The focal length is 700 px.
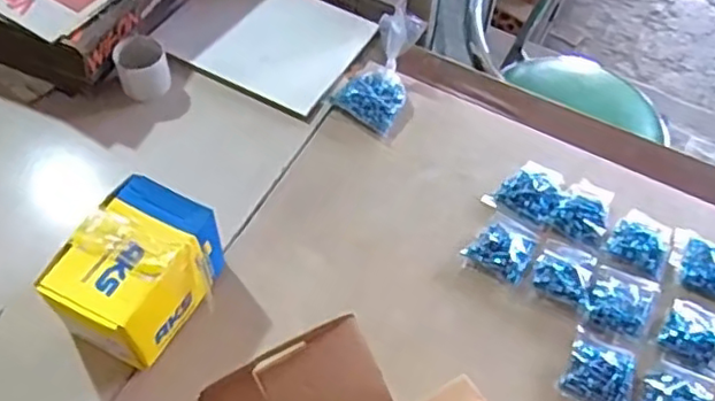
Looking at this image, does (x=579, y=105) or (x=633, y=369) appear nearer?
(x=633, y=369)

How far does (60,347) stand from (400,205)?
0.385 meters

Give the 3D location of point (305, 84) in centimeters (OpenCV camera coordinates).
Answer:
(-6.7, -14.9, 89.8)

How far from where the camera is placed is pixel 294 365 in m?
0.539

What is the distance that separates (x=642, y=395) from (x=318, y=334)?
0.344m

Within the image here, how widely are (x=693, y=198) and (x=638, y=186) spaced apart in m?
0.066

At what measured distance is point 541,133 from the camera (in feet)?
2.978

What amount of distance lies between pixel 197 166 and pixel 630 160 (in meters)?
0.542

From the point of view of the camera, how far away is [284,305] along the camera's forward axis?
0.706 m

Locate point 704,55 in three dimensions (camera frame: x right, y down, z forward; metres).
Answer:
(1.187, -0.496, 2.363)

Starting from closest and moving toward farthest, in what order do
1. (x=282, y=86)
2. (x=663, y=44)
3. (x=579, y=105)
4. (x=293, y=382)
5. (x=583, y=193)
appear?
(x=293, y=382)
(x=583, y=193)
(x=282, y=86)
(x=579, y=105)
(x=663, y=44)

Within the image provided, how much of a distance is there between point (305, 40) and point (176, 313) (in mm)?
439

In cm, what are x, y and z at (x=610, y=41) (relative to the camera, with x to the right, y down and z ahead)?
(87.3, -54.6, 238.2)

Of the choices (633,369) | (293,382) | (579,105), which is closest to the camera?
(293,382)

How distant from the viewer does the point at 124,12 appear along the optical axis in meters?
0.838

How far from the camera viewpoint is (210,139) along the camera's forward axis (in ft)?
2.783

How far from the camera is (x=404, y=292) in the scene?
73.7 centimetres

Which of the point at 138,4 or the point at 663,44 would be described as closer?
the point at 138,4

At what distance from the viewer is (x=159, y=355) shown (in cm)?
68.9

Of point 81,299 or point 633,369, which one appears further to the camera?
point 633,369

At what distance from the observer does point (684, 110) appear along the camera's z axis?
2.078m

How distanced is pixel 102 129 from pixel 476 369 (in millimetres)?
520

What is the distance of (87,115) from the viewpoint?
85.8cm
